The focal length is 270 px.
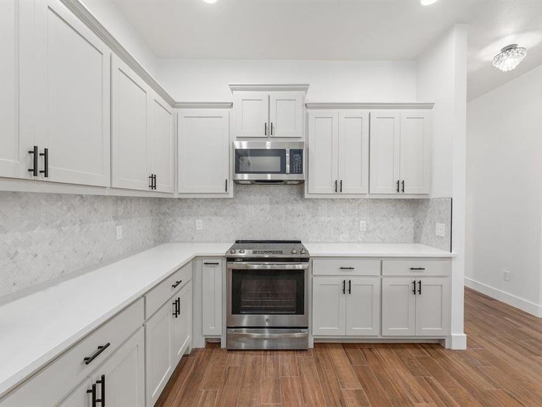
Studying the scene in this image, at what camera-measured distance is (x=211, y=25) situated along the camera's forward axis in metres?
2.59

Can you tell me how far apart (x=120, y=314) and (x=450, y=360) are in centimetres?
270

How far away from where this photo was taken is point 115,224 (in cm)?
231

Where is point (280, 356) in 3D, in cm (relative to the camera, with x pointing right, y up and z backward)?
(8, -140, -247)

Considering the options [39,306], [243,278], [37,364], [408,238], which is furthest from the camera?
[408,238]

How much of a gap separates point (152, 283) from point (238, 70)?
2.63m

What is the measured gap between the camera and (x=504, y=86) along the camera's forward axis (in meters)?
3.74

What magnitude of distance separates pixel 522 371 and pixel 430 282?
35.6 inches

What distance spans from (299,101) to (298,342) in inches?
94.2

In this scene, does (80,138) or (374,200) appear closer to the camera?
(80,138)

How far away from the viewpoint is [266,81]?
10.5 feet

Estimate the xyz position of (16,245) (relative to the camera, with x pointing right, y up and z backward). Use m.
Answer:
(-1.34, -0.22, -1.41)

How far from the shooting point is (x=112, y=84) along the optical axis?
5.63 ft

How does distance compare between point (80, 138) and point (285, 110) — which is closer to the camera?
point (80, 138)

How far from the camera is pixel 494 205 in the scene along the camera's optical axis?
12.6 feet

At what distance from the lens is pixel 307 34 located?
2.72 metres

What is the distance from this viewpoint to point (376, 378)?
7.06ft

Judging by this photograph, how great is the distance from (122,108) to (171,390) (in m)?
2.07

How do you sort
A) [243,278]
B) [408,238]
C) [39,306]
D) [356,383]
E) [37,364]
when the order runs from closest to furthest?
[37,364]
[39,306]
[356,383]
[243,278]
[408,238]

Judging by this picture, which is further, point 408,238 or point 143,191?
point 408,238

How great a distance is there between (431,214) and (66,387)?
320cm

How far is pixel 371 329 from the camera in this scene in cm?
261

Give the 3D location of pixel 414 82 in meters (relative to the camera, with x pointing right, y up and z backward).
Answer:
(1.71, 1.45, -3.24)
